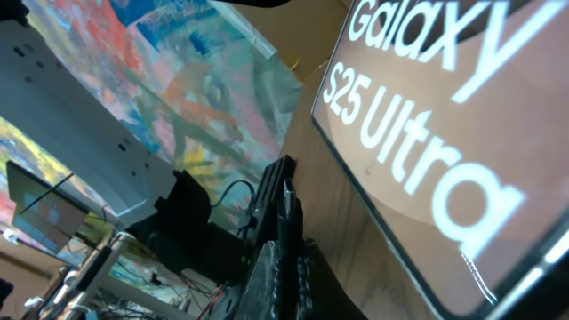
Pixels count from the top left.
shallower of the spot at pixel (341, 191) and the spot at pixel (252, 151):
The spot at pixel (341, 191).
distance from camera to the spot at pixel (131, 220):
27.9 cm.
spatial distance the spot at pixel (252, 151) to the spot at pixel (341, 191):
76.0 cm.
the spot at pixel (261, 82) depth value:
87.4 cm.
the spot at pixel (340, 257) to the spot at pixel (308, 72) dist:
60.9 cm.
